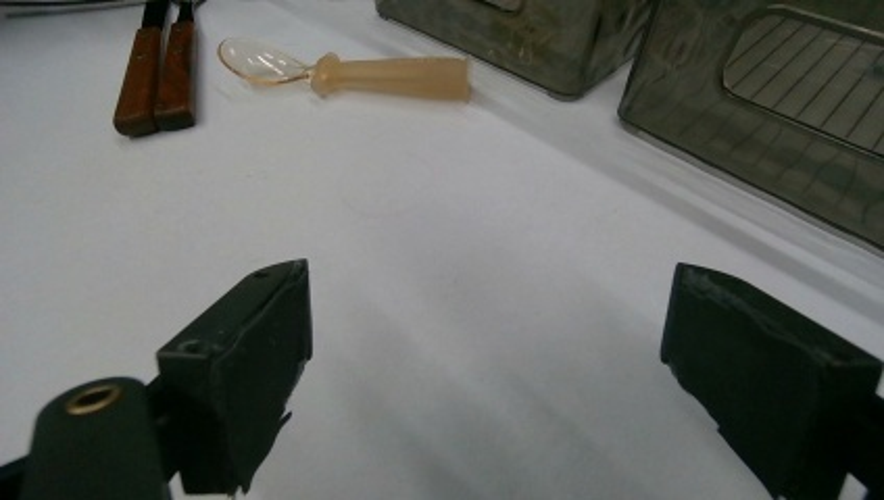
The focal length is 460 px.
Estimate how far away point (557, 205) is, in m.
0.175
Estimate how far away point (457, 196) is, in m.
0.179
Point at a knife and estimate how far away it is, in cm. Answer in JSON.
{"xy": [134, 115], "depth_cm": 20.4}
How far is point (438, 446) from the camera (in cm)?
12.0
